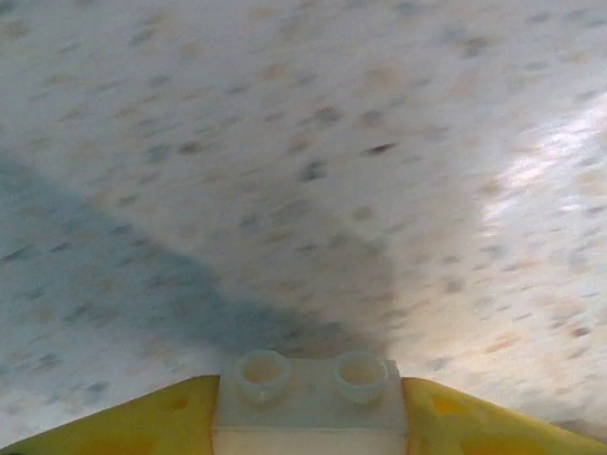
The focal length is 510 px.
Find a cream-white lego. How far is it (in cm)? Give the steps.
Location: (309, 432)
Edge pixels: (213, 442), (406, 442)
Size in the image = 406 - 213 = 193 px
Actual size: about 3.1 cm
Depth = focal length * actual size / size in the image = 510 * 3.1 / 193 = 8.2 cm
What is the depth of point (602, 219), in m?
0.087
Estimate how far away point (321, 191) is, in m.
0.088
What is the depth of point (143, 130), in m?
0.085
